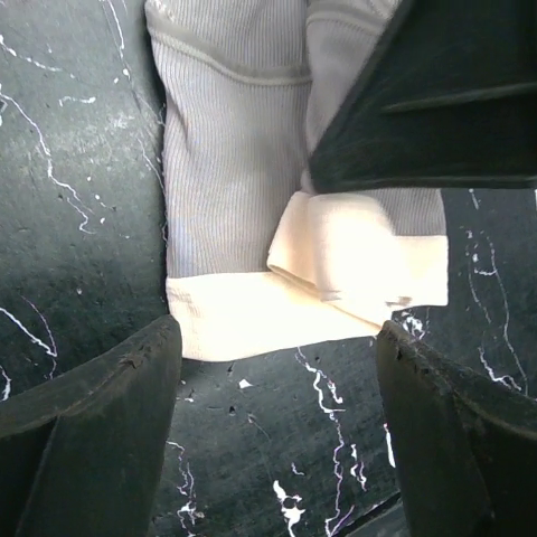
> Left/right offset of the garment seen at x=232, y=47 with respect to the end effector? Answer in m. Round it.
left by 0.02
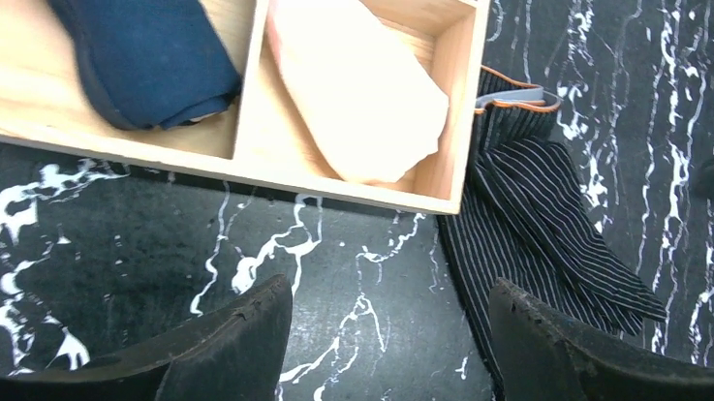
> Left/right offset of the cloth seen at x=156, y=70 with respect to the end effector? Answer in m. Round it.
left by 0.10
